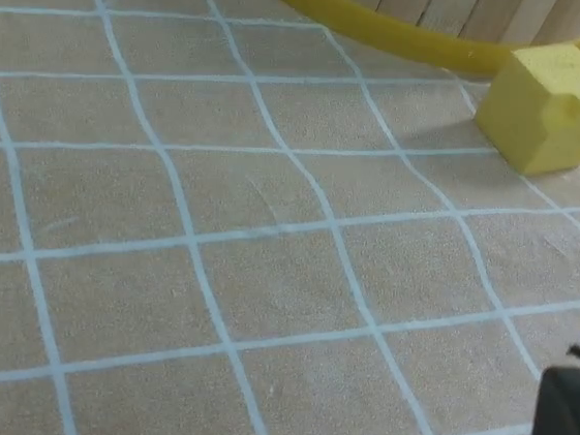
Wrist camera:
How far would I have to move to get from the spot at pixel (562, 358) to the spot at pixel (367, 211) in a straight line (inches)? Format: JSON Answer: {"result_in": 3}
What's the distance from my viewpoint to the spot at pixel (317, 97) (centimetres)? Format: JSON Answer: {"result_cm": 35}
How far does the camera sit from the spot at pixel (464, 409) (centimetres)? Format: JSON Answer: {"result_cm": 27}
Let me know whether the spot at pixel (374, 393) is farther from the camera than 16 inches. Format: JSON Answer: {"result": false}
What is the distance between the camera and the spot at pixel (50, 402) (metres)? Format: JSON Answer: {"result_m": 0.23}
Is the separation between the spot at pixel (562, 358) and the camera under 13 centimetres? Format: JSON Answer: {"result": false}
